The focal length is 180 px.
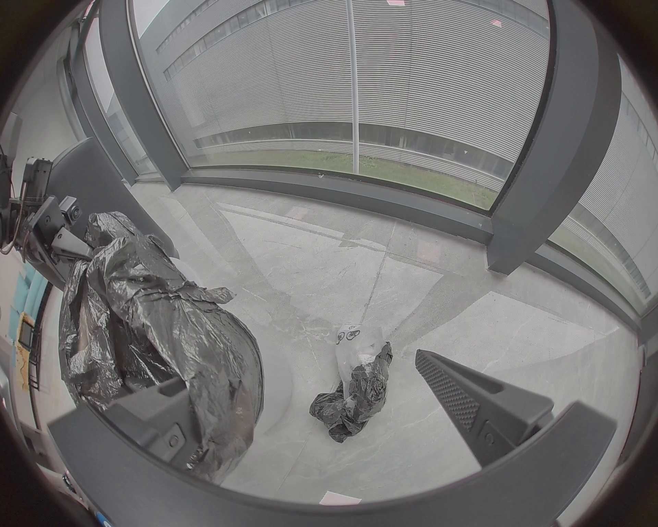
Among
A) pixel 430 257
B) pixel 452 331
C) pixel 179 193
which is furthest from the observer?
pixel 179 193

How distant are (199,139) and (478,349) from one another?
1.187 m

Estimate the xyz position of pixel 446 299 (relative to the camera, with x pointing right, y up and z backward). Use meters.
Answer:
(0.244, -0.071, -0.327)

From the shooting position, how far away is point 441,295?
333 millimetres

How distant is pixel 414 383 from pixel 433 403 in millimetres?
52

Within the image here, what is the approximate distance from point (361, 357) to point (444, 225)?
385 mm

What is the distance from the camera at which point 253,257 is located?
437 millimetres

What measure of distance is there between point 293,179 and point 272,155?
137 millimetres

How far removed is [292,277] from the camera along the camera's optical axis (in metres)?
0.394

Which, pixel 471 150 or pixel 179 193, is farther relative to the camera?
pixel 179 193

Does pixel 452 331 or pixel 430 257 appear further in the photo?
pixel 430 257

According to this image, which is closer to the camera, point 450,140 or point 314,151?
point 450,140

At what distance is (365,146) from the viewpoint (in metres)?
0.418

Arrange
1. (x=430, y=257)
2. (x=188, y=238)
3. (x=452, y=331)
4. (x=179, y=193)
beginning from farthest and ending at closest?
(x=179, y=193) → (x=188, y=238) → (x=430, y=257) → (x=452, y=331)

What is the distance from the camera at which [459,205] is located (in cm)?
40.5

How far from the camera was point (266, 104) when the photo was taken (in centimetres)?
39.8

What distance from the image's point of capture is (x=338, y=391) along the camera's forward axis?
0.834 ft

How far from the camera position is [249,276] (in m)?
0.406

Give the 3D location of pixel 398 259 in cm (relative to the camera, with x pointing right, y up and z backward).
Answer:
(15.8, 1.2, -39.0)

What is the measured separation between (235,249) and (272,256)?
0.124 meters

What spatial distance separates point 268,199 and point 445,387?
63.3 cm

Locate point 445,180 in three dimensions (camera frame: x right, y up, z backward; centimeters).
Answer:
(30.4, 21.9, -38.9)

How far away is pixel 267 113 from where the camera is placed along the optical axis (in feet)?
1.389
